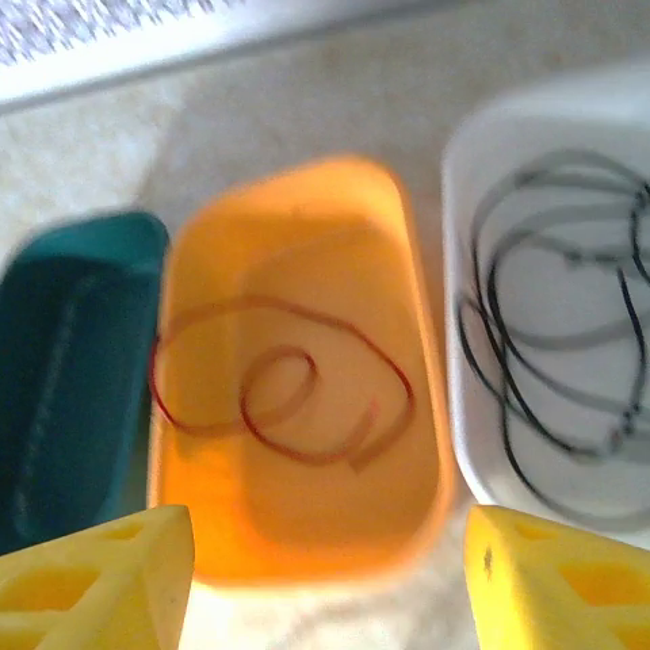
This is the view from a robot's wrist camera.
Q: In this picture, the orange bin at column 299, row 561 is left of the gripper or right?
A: Left.
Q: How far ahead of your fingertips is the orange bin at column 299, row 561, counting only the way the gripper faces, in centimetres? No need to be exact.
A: 15 centimeters.
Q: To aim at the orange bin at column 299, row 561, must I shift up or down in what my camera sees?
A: Down.
